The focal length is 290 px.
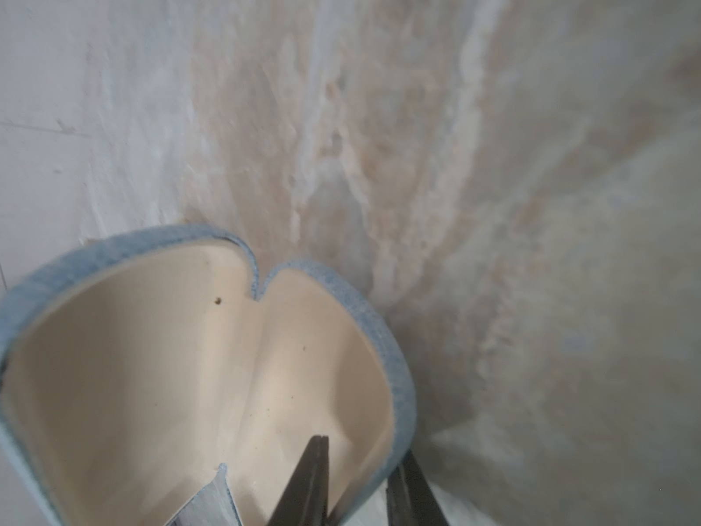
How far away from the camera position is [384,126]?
0.080m

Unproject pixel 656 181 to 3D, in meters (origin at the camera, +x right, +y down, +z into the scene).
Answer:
(0.050, -0.012, 0.047)

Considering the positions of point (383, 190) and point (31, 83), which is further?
point (31, 83)

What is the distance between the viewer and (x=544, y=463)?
0.066 m

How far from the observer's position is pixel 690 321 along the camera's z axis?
47 millimetres

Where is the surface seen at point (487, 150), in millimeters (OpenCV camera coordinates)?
(30, -22, 64)

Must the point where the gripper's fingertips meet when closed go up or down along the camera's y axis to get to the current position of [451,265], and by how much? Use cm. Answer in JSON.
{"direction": "up", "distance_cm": 5.3}

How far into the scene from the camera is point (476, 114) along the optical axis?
6.4 cm

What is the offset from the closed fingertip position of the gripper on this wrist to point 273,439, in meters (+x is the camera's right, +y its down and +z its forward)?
(-0.038, 0.021, 0.039)

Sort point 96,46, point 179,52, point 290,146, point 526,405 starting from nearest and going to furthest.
point 526,405
point 290,146
point 179,52
point 96,46

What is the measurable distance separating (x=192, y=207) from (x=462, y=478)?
171mm

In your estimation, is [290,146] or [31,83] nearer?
[290,146]

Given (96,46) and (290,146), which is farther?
(96,46)

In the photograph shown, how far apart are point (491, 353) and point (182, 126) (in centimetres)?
17.4

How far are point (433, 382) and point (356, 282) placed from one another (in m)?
0.036

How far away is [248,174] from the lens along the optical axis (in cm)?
12.6

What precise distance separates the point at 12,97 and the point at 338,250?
29.8cm

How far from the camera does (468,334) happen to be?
73 millimetres

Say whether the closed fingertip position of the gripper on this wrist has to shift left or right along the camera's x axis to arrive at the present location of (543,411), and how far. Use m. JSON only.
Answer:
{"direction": "right", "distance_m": 0.041}

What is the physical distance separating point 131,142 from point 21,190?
0.195 metres

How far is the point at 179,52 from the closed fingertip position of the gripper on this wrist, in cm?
18.0

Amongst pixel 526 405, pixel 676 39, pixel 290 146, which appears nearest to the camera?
pixel 676 39

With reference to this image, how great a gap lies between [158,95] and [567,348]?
0.710 ft

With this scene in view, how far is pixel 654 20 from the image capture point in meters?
0.045

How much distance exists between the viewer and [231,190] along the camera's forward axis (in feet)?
0.448

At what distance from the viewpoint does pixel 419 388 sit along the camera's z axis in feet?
0.279

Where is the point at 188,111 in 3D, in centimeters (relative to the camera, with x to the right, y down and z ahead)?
(-8.1, -7.0, 15.2)
